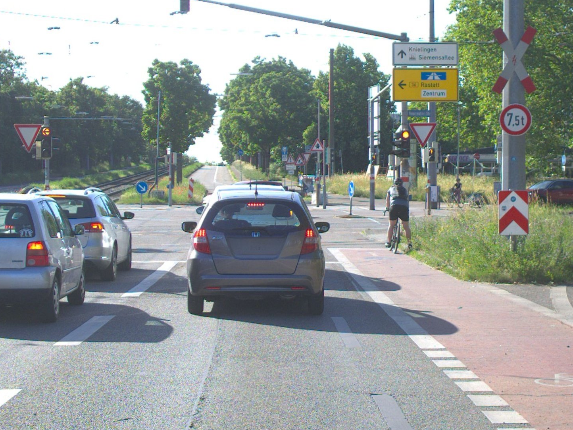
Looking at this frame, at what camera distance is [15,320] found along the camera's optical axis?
15511 mm

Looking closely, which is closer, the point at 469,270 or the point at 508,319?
the point at 508,319

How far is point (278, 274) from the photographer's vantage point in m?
16.1

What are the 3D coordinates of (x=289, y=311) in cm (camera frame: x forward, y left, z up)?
(1700, -3, -119)

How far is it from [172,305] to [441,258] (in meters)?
10.6

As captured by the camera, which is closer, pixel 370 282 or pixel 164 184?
pixel 370 282

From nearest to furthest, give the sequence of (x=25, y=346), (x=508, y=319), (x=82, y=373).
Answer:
(x=82, y=373)
(x=25, y=346)
(x=508, y=319)

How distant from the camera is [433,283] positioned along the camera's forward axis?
2272cm

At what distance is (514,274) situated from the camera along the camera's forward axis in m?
22.6

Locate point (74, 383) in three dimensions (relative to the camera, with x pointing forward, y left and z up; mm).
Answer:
(10646, 1665, -1310)

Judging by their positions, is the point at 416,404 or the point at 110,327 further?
the point at 110,327

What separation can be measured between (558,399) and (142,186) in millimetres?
68537

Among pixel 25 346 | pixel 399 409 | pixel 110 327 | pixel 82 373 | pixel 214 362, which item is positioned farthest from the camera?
pixel 110 327

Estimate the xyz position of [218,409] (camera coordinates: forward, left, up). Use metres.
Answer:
(9.46, 0.47, -1.35)

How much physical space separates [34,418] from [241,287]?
7.18 metres

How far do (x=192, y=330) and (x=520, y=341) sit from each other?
11.4 ft

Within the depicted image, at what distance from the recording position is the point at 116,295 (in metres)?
19.0

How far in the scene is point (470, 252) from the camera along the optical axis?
2527cm

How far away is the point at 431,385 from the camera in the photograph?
35.2 feet

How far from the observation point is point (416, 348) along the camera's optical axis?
13312 mm

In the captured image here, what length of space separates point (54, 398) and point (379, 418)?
7.95ft

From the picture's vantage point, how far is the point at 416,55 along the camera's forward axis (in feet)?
132

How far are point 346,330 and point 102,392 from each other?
512 centimetres
